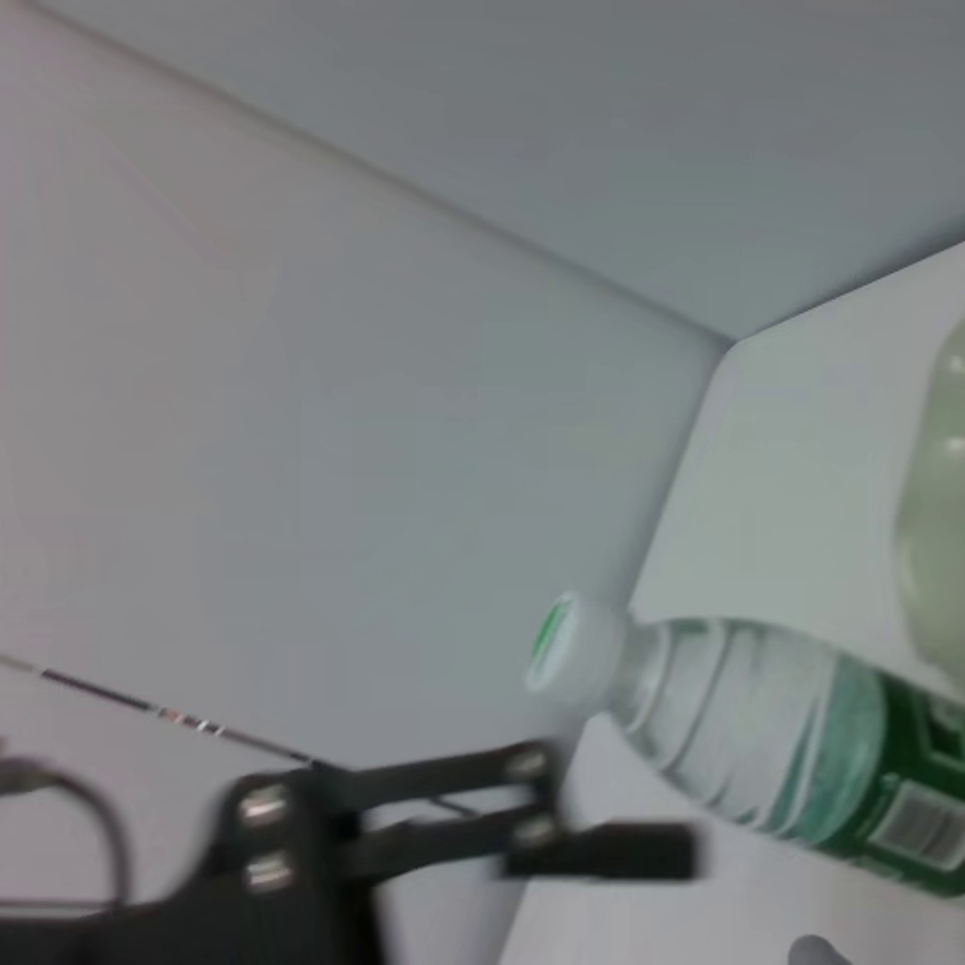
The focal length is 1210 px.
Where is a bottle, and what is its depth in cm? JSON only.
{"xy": [805, 744], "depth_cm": 34.6}
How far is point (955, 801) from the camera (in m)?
0.356
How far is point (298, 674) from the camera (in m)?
0.760
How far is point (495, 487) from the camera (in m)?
0.802
